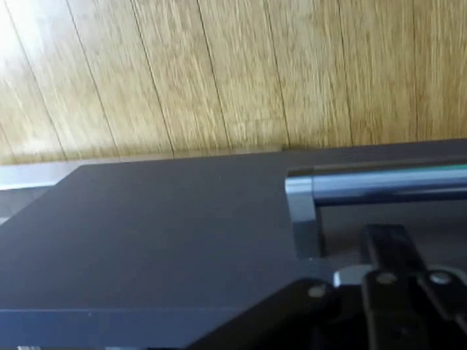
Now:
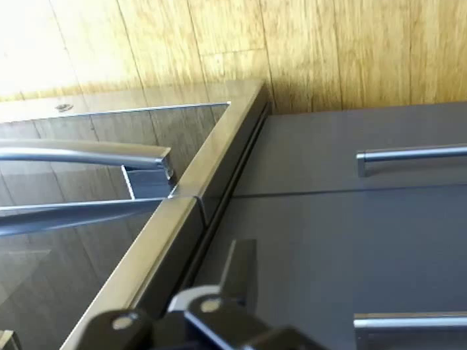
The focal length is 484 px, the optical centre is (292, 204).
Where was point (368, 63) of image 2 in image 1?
[378, 131]
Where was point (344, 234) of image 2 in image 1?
hidden
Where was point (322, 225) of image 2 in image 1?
hidden
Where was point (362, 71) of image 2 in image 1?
[372, 138]
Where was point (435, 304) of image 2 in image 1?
out of view
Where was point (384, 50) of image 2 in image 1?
[392, 120]
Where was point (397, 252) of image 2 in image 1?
hidden
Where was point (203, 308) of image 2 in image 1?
on the gripper
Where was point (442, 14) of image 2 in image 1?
[445, 90]
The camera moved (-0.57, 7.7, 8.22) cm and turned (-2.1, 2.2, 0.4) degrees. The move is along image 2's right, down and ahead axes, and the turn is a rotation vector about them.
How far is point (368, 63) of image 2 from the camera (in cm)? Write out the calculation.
Match in image 1: (378, 131)
Lens distortion: small
Corrected for the turn = (378, 131) rotated by (2.1, -2.2, -0.4) degrees = (359, 113)
Parallax in y = 113 - 63 = 50 px
Pixels from centre = 113 - 204 = -91 px
Depth = (focal length * move down - pixels from centre * move ahead) / parallax = (484 * 7.7 - (-91) * 8.22) / 50 = (3726.8 - (-748.02)) / 50 = 4474.82 / 50 = 89.5 cm
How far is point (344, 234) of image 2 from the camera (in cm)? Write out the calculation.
Match in image 1: hidden, so can't triangulate
Depth: about 55.4 cm
